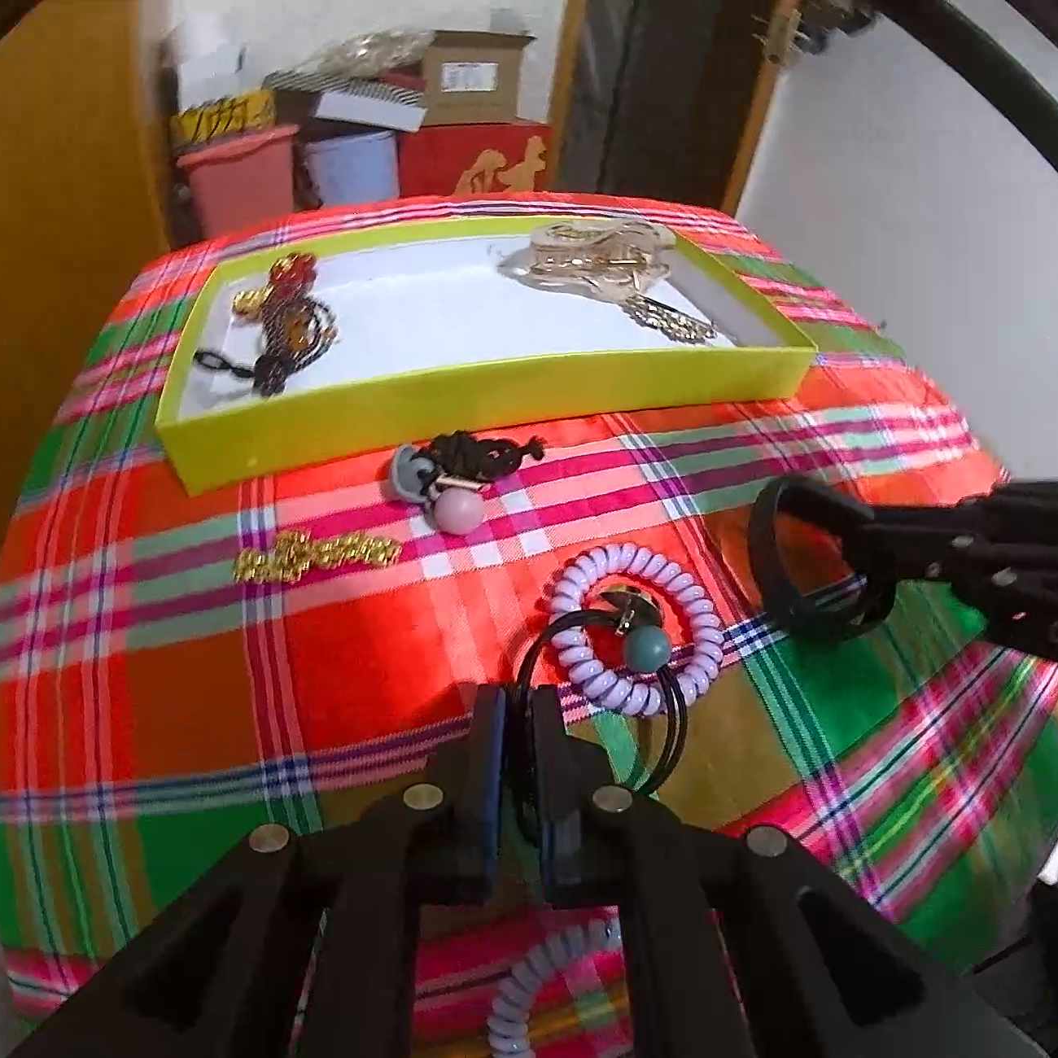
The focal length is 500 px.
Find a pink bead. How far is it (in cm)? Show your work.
Position in the image: (458, 509)
Endpoints: (433, 511), (483, 511)
Apparent size = 483 - 433 = 50 px
Physical size ≈ 1.5 cm
Depth = focal length · physical size / apparent size = 500 · 1.5 / 50 = 15.0 cm
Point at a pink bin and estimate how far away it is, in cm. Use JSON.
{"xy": [242, 181], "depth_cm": 55.8}
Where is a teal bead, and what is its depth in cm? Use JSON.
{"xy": [649, 648], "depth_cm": 12.6}
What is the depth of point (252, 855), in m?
0.055
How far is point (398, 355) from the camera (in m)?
0.200
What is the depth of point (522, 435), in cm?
18.0
